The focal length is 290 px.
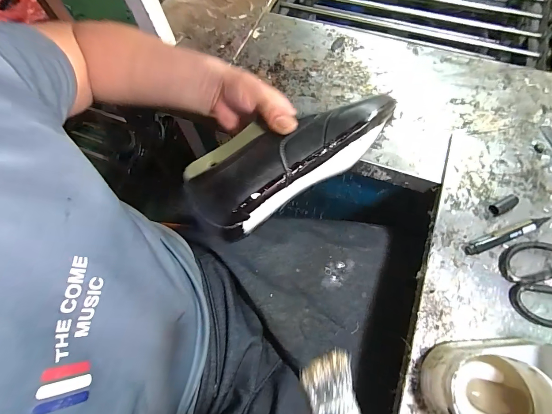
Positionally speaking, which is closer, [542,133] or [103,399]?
[103,399]

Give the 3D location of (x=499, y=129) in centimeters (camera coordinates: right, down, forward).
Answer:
(37.0, -12.8, 47.6)

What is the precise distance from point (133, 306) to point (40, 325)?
0.09 metres

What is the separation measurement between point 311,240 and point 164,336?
0.29m

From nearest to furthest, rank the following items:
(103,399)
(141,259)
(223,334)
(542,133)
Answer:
(103,399) < (141,259) < (223,334) < (542,133)

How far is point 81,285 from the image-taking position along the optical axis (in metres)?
0.24

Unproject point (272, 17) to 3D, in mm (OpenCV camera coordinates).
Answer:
(-7, -415, 627)

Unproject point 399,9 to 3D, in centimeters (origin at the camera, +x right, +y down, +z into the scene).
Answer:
(31.3, -49.8, 72.5)

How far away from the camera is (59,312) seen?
0.731 feet

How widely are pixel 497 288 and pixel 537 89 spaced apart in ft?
1.26

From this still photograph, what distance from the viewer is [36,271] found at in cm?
20.9

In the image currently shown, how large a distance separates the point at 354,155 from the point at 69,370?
1.116 feet

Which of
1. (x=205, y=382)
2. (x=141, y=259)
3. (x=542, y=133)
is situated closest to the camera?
(x=141, y=259)

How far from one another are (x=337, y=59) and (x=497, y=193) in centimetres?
36.5

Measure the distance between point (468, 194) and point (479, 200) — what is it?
0.63 inches

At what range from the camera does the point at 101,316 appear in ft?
0.84

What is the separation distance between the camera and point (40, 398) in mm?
199

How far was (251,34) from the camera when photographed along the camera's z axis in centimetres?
60.9

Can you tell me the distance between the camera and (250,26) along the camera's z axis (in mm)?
615

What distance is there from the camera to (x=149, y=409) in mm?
288

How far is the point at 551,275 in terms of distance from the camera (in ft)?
1.20

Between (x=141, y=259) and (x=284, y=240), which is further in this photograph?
(x=284, y=240)

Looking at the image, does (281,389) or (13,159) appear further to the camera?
(281,389)
